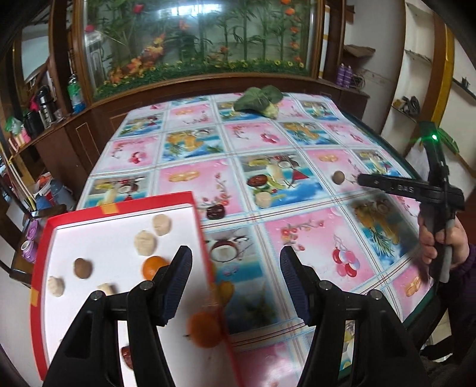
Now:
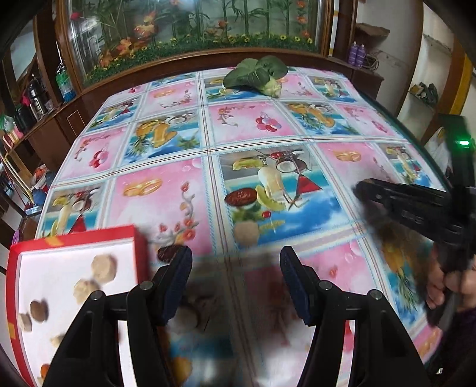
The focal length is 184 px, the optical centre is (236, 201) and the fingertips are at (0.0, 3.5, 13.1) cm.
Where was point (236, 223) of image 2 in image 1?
[255, 195]
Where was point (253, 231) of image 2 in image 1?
[266, 200]
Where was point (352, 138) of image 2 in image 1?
[332, 147]
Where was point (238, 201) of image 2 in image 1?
[255, 183]
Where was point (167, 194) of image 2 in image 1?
[204, 180]
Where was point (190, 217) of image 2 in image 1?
[224, 193]
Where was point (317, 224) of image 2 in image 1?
[307, 197]
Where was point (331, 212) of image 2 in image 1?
[316, 190]
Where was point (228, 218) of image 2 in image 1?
[250, 193]
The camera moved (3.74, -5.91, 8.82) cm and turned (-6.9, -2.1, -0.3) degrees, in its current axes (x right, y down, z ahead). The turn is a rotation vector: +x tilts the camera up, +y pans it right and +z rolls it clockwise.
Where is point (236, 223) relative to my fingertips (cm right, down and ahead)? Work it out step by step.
Match in image 1: (255, 195)
Lens distortion: small
With the camera's turn undone = (255, 195) rotated by (6.9, 2.1, 0.3) degrees = (262, 173)
Parallax in y = 173 − 223 = -50 px
Pixels from centre = 173 − 201 = -28 px
Depth = (focal length × move down − pixels from centre × move ahead) / parallax = (184 × (-5.91) − (-28) × 8.82) / (-50) = (-1087.44 − (-246.96)) / (-50) = -840.48 / (-50) = 16.8 cm
Right of the camera = (x − centre x) × depth / focal length = (236 − 236) × 16.8 / 184 = 0.0 cm
Down from the camera = (y − centre y) × depth / focal length = (223 − 201) × 16.8 / 184 = 2.0 cm
Offset = (right, down, depth) − fingertips = (0.0, 2.0, 16.8) − (0.0, 3.5, 13.1) = (0.0, -1.5, 3.7) cm
Between the fingers? no
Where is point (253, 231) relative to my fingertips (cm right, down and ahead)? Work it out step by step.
Match in image 1: (266, 200)
Lens distortion: small
With the camera's turn undone = (266, 200) rotated by (6.9, 2.1, 0.3) degrees = (273, 178)
Parallax in y = 178 − 231 = -53 px
Pixels from centre = 178 − 201 = -23 px
Depth = (focal length × move down − pixels from centre × move ahead) / parallax = (184 × (-5.91) − (-23) × 8.82) / (-53) = (-1087.44 − (-202.86)) / (-53) = -884.58 / (-53) = 16.7 cm
Right of the camera = (x − centre x) × depth / focal length = (253 − 236) × 16.7 / 184 = 1.5 cm
Down from the camera = (y − centre y) × depth / focal length = (231 − 201) × 16.7 / 184 = 2.7 cm
Offset = (right, down, depth) − fingertips = (1.5, 2.7, 16.7) − (0.0, 3.5, 13.1) = (1.5, -0.8, 3.6) cm
Between the fingers? no
